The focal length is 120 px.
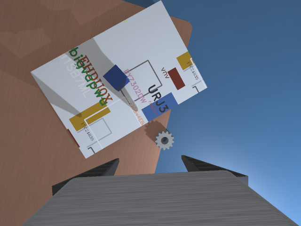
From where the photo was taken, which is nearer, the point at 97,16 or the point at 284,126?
the point at 97,16

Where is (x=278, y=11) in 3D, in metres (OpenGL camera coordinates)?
(0.220, 0.174, -0.200)

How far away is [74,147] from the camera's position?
188 millimetres

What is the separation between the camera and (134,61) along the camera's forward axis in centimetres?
17.1

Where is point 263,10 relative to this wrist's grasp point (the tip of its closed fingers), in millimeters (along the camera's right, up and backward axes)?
(193, 229, -62)

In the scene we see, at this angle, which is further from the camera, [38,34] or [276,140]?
[276,140]

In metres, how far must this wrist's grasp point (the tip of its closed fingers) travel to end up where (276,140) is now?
0.24

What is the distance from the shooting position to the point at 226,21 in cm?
19.5

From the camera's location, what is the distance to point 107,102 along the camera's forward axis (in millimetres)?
171

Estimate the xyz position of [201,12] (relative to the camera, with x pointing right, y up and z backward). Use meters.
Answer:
(0.084, 0.167, -0.192)

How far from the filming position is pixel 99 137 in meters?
0.17

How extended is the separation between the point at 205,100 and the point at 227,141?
0.08 metres

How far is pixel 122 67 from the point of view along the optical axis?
0.17m

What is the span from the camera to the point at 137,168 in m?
0.20

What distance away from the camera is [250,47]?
0.20 m

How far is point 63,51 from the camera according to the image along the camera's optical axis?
18.1 centimetres

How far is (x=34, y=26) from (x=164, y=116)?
0.24 meters

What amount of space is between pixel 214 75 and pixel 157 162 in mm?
177

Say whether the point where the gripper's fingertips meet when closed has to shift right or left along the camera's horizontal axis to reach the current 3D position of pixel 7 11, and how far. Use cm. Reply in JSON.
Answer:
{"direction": "left", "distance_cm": 21.4}

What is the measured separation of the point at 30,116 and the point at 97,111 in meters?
0.11

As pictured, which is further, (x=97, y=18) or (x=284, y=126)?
(x=284, y=126)

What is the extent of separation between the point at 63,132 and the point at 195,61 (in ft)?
0.80

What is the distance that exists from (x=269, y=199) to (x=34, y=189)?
410 millimetres

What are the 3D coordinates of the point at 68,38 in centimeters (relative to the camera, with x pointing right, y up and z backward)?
(-12.7, 11.6, -18.0)
